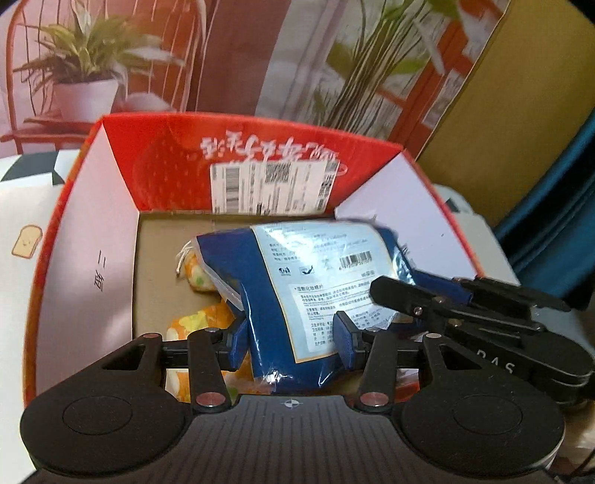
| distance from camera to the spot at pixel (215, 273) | 16 centimetres |
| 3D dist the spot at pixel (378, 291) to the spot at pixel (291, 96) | 43 centimetres |
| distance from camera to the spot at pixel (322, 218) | 34 centimetres |
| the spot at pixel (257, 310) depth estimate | 14 centimetres |
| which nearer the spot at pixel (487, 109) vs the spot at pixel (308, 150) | the spot at pixel (308, 150) |
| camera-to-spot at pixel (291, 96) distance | 45 centimetres |
